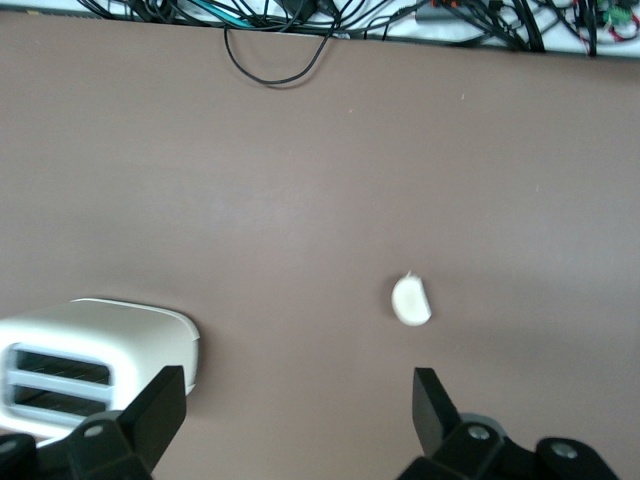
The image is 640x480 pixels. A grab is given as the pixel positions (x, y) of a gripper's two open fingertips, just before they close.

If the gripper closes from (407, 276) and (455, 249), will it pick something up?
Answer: No

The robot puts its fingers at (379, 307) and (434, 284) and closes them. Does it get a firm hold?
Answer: Yes

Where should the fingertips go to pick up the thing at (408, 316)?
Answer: [[386, 305], [429, 292]]

